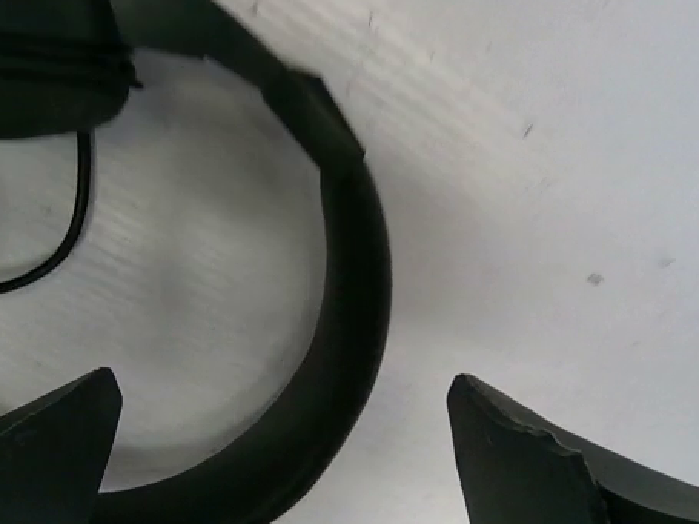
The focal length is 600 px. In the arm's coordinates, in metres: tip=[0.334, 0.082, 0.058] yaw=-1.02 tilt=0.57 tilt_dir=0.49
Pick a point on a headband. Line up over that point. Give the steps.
Headband: at (346, 314)
Spot straight below the gripper: (282, 331)
Gap right in the image ≈ 0.018 m
Gap up in the image ≈ 0.011 m
Image right, in the arm's axes = (cos(yaw), sin(yaw)) = (cos(-1.02), sin(-1.02)) = (0.523, -0.852)
Image up, in the arm's axes = (-sin(yaw), cos(yaw)) = (0.852, 0.523)
Move = gap right · image right + gap up · image up = 0.018 · (0.523, -0.852) + 0.011 · (0.852, 0.523) = (0.019, -0.010) m
Goal = tip + move = (0.334, 0.082) + (0.019, -0.010) = (0.353, 0.072) m
Length of the move = √(0.019² + (-0.010)²) = 0.021 m
Lined up to begin with (within 0.02 m)? 0.021 ≥ 0.02, so no
